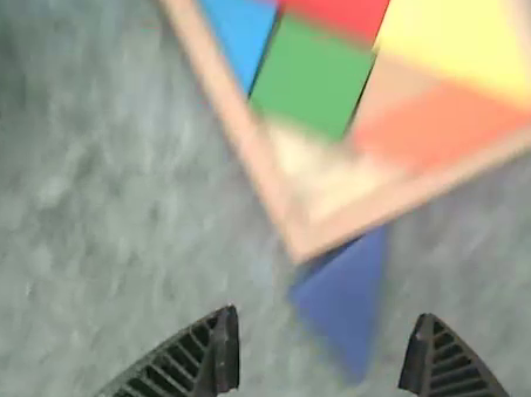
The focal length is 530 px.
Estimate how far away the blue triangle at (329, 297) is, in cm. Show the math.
Actual size ≈ 3.5 cm
Endpoints: (290, 293), (378, 304)
Apparent size = √((378 − 290)² + (304 − 293)²) = 89 px
Distance from the camera = focal length × actual size / apparent size = 530 × 3.5 / 89 = 20.8 cm
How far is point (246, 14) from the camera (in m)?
0.18
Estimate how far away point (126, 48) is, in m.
0.19
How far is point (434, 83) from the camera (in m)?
0.20
